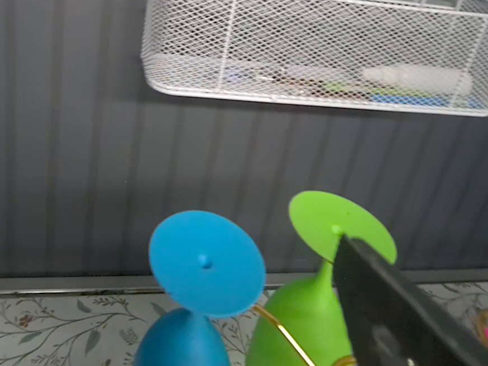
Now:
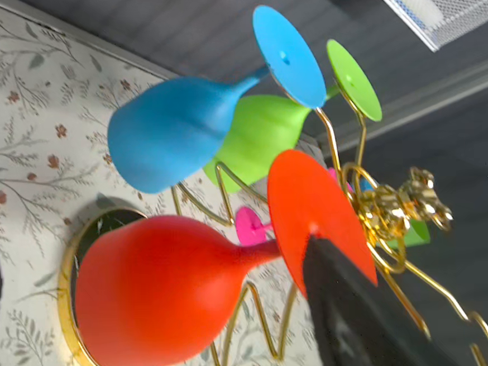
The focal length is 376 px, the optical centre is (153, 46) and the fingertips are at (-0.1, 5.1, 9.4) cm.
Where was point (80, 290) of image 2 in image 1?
out of view
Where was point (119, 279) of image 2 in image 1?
out of view
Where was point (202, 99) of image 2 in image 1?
[171, 342]
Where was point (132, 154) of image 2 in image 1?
out of view
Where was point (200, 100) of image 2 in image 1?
[166, 349]
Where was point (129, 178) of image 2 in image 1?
out of view
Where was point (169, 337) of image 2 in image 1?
out of view
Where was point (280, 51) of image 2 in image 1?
[199, 255]
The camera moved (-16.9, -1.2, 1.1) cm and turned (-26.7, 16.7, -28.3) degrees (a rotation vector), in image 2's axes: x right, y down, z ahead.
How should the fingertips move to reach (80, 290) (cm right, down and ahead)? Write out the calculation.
Same point in image 1: out of view, so can't triangulate
Depth by eye: about 23.9 cm
Right of the camera: about -4.6 cm
Down from the camera: about 14.5 cm
From the fingertips = (right, down, depth) - fingertips = (-4.6, 14.5, 23.9) - (-0.1, 5.1, 9.4) = (-4.5, 9.4, 14.5) cm
Is that point where the fingertips would close? no
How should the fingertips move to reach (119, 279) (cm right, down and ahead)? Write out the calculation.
Same point in image 1: out of view, so can't triangulate
Depth by eye: about 21.8 cm
Right of the camera: about -1.9 cm
Down from the camera: about 12.6 cm
From the fingertips = (right, down, depth) - fingertips = (-1.9, 12.6, 21.8) - (-0.1, 5.1, 9.4) = (-1.8, 7.5, 12.4) cm
Is that point where the fingertips would close? no
